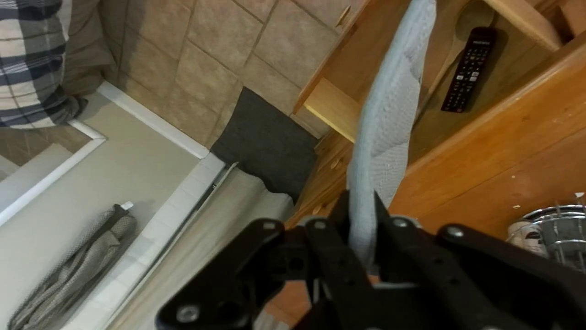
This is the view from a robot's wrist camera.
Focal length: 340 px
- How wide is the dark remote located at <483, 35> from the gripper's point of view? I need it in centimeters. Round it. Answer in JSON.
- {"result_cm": 4}
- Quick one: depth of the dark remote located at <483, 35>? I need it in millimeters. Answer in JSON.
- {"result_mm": 576}
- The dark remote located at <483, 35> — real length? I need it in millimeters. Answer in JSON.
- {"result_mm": 163}
